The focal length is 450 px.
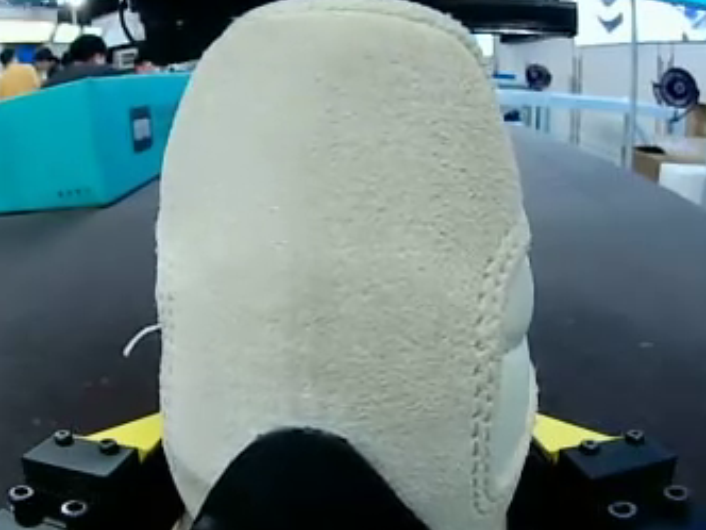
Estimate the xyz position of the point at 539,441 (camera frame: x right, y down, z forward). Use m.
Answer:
(0.042, 0.041, 0.091)

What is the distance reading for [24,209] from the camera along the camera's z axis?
43.7 centimetres

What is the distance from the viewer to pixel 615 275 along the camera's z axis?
9.77 inches

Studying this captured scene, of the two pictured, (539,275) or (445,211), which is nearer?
(445,211)

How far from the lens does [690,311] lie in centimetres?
20.1

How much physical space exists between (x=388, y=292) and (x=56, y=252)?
0.354 meters

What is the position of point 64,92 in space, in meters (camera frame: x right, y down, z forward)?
(-0.305, -0.178, 0.378)

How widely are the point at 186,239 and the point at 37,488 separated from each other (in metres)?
0.061

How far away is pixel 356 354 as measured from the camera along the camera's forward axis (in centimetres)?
6.5

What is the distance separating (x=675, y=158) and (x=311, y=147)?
7.257ft

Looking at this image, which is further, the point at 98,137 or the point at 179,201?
the point at 98,137

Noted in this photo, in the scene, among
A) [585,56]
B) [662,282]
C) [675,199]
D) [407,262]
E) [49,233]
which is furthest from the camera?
[585,56]

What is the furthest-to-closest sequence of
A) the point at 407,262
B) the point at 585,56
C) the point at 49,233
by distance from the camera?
the point at 585,56, the point at 49,233, the point at 407,262

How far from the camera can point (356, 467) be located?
0.062 metres

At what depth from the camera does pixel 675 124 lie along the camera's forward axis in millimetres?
2268

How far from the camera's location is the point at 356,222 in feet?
0.216

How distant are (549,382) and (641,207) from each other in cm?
31.1

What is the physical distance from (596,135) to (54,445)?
460.6 cm

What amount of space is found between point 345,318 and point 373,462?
0.023 m

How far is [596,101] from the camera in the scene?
6.517ft

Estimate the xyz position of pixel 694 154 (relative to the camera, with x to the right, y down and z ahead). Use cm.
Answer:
(162.1, -50.1, 163.4)

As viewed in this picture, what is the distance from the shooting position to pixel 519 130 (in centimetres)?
84.3
